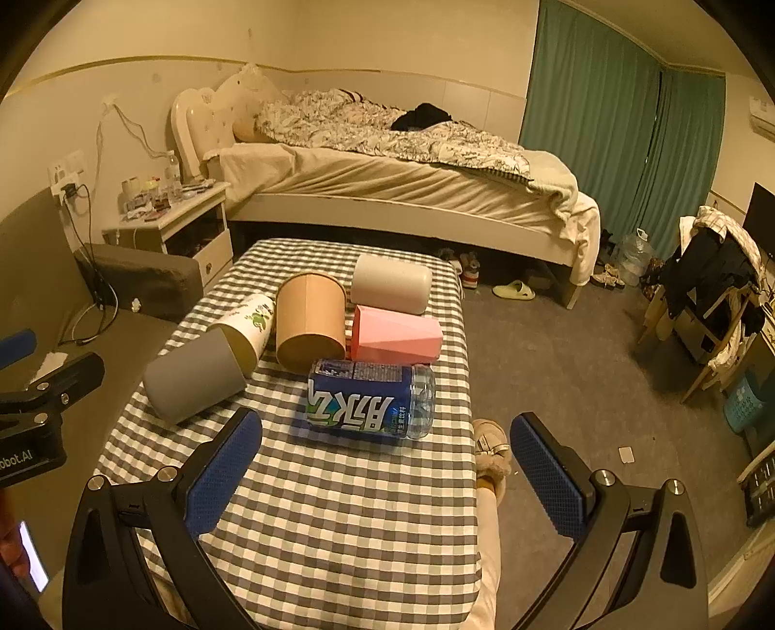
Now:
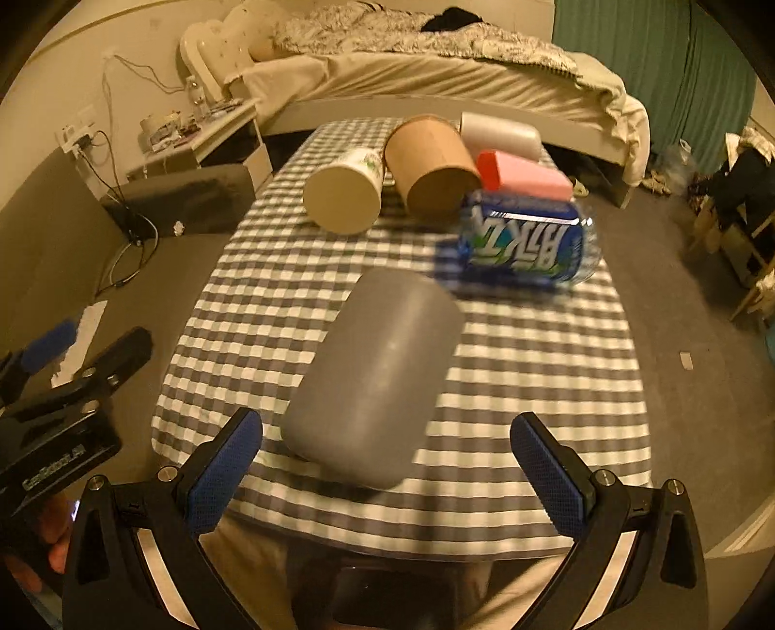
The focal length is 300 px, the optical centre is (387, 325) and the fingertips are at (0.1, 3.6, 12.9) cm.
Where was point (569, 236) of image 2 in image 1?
[393, 406]
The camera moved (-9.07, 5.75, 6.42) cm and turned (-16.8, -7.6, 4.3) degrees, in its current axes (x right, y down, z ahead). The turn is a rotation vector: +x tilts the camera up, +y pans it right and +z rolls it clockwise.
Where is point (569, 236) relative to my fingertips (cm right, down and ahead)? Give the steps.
Same point in image 1: (393, 406)
Lens distortion: too large to triangulate
Depth: about 18.0 cm
Right of the camera: about 13.1 cm
Down from the camera: about -6.4 cm
Offset = (right, down, depth) - fingertips = (13.1, -6.4, 18.0) - (0.1, 3.6, 12.9) = (13.0, -10.0, 5.1) cm
Would closing now pinch that exact spot? no
